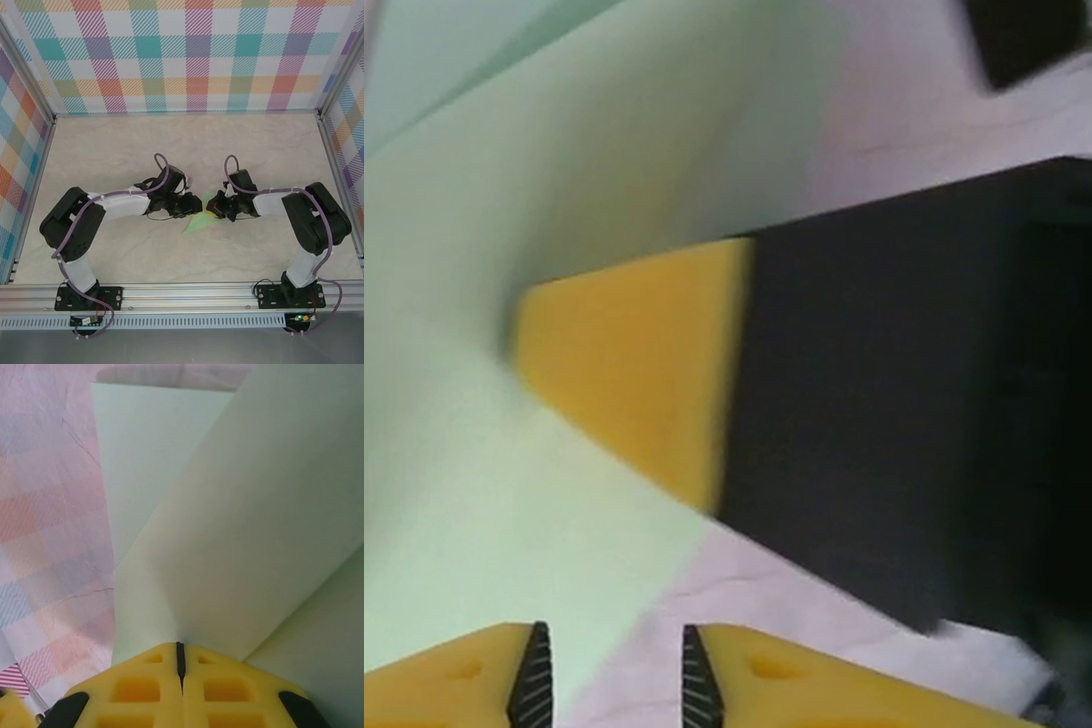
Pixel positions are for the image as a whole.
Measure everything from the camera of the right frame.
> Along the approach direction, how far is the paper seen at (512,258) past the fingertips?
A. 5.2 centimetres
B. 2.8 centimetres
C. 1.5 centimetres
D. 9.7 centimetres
A
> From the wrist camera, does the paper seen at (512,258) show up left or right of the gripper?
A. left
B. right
A
